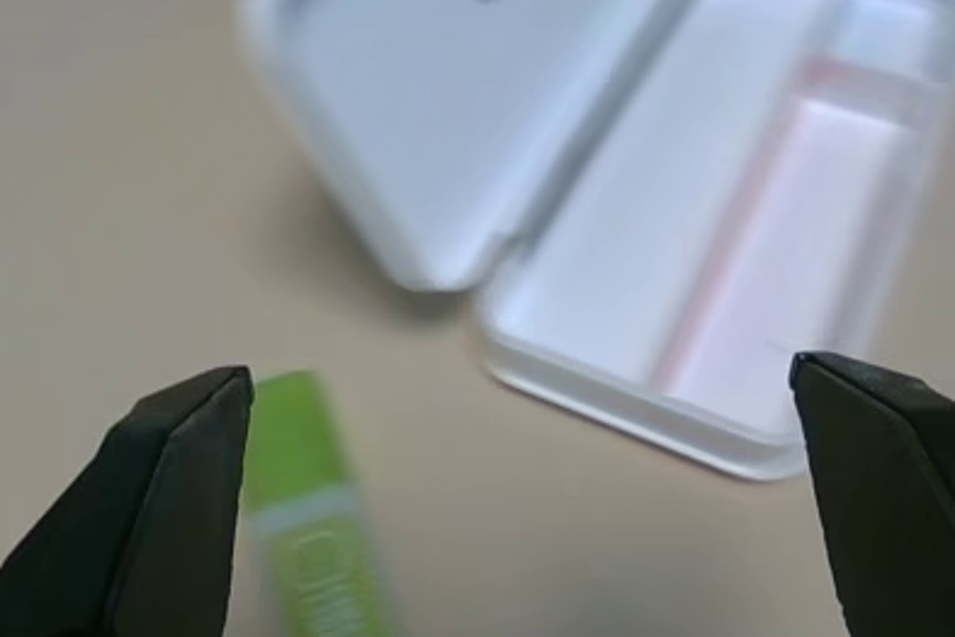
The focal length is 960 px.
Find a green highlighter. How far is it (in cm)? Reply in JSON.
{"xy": [300, 494], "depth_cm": 21.4}
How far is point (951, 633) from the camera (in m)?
0.084
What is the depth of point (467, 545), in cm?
20.9
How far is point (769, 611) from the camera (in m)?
0.197
